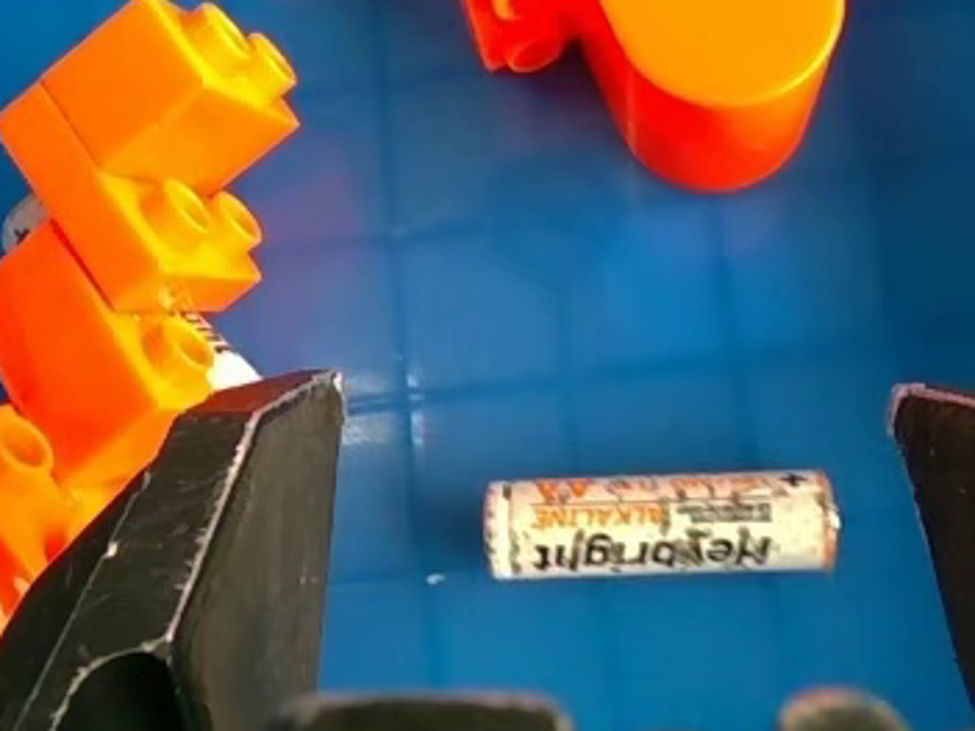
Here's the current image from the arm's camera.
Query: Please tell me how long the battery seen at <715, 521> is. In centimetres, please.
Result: 4.6 centimetres
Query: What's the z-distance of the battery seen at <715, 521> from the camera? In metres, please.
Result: 0.142 metres
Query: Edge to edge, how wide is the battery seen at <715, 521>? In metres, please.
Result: 0.013 metres
